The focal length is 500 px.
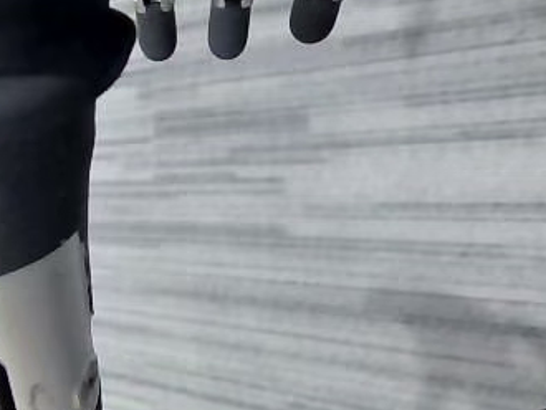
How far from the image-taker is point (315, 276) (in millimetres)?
625

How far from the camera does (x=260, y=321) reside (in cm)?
65.2

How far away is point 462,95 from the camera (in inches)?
22.30

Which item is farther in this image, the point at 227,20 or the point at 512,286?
the point at 512,286

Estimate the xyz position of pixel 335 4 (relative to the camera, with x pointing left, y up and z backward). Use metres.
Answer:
(-0.019, 0.064, -0.159)

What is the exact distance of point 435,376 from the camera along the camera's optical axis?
1.921ft

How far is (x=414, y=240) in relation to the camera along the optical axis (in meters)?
0.587

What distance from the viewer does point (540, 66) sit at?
21.40 inches

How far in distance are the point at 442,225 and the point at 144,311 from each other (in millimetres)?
409

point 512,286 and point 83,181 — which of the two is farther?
point 512,286

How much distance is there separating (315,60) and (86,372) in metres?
0.586

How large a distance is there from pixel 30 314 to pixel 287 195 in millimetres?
579

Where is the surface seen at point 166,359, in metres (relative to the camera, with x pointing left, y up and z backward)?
(0.151, -0.217, -0.705)

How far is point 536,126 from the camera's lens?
54.7cm

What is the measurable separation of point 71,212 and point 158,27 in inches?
4.75

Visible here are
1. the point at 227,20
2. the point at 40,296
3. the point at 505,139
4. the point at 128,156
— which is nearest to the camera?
the point at 40,296

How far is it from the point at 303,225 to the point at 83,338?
56.4cm

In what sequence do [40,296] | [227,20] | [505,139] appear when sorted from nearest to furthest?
[40,296] < [227,20] < [505,139]

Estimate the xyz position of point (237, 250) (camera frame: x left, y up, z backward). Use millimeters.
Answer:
(47, -58, -660)

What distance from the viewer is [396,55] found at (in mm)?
584

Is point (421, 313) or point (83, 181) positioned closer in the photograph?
point (83, 181)

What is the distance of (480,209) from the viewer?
0.565 m

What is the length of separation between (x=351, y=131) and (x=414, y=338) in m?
0.236
